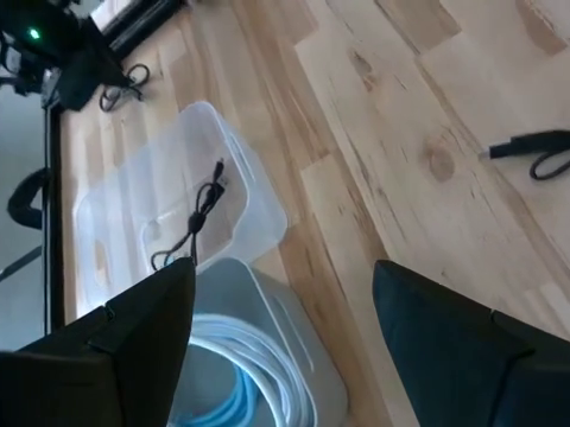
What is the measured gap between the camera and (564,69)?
293 mm

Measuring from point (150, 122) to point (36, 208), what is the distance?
0.244m

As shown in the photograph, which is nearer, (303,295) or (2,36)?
(303,295)

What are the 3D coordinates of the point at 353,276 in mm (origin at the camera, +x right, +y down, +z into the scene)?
(55, 52, 320)

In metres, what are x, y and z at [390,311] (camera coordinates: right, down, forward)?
(0.025, 0.024, 0.096)

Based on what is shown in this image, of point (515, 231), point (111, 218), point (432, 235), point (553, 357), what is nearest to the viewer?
point (553, 357)

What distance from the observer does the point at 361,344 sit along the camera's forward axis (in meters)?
0.302

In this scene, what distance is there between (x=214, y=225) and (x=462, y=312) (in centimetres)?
34.4

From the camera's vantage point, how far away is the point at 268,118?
412 mm

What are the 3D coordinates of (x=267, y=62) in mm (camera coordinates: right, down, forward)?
(-20, -172, 437)

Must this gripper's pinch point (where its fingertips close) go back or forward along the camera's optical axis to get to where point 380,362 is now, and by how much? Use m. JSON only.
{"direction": "forward", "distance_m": 0.182}

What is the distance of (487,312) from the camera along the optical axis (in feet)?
0.253

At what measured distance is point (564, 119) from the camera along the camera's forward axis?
0.930 ft

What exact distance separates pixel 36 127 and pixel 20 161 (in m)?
0.264

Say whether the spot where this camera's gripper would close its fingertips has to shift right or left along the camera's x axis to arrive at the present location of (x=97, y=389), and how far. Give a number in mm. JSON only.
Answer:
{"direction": "left", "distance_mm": 26}

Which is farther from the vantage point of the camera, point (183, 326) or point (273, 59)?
point (273, 59)

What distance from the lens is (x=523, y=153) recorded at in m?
0.281

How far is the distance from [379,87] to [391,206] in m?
0.116

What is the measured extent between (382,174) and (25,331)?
2294 millimetres

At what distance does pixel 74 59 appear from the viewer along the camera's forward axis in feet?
1.388

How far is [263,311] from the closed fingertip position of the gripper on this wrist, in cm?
17.6

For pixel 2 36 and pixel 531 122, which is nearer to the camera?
pixel 531 122

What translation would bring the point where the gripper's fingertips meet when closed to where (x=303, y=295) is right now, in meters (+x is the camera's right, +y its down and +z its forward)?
(0.015, 0.051, 0.225)

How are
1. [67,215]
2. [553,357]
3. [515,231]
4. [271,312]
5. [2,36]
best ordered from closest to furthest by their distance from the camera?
1. [553,357]
2. [271,312]
3. [515,231]
4. [2,36]
5. [67,215]

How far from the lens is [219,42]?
49.0cm

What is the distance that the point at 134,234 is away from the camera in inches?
18.15

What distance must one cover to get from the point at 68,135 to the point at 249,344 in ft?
1.763
